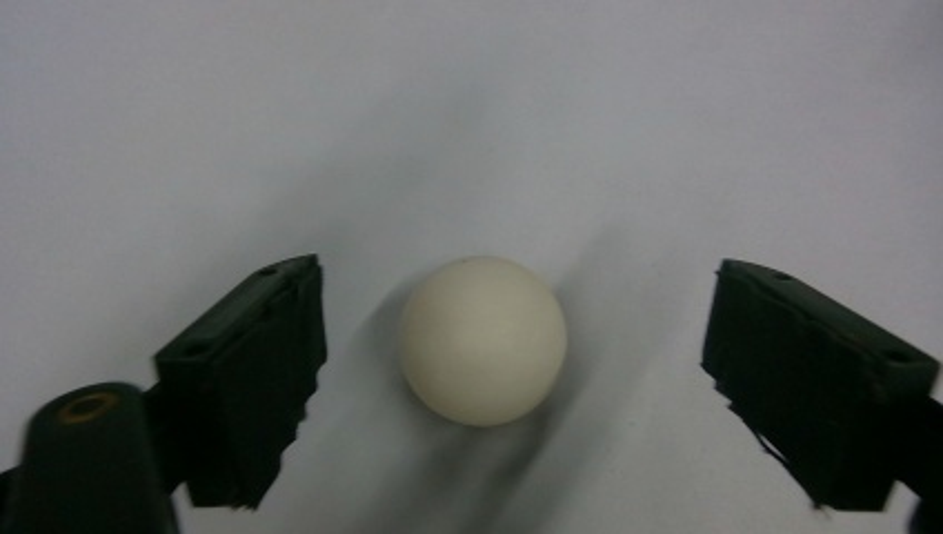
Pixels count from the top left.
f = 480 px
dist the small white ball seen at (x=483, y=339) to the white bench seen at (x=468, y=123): 8.2 centimetres
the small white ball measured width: 3.8 centimetres
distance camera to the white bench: 15.5 centimetres
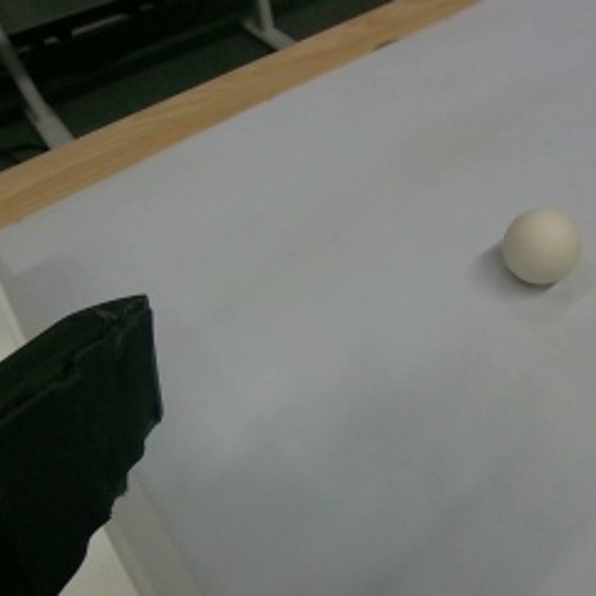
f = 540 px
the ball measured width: 4.0 centimetres
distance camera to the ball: 27.0 centimetres
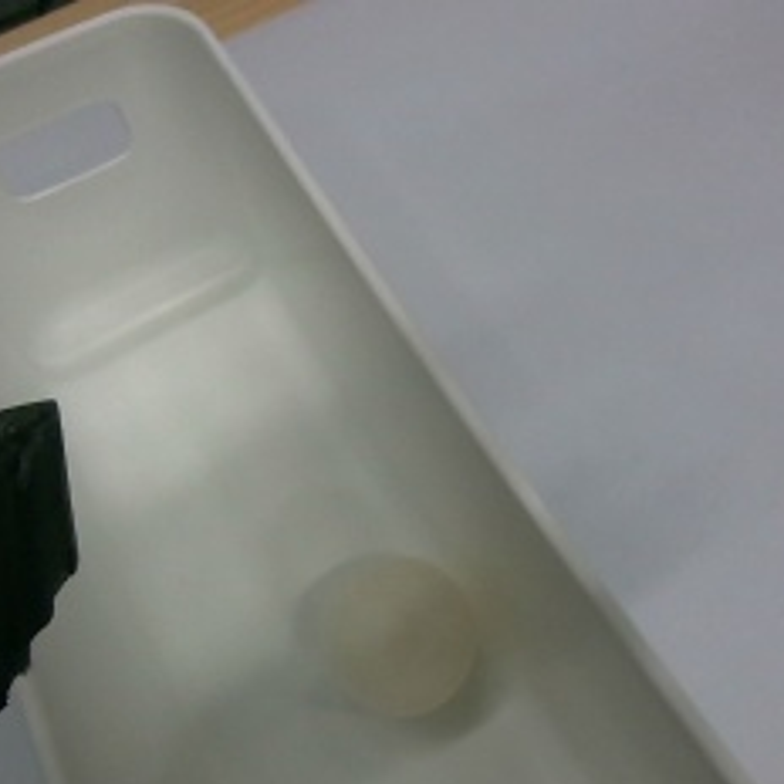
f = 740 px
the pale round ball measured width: 4.5 centimetres
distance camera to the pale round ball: 21.2 centimetres
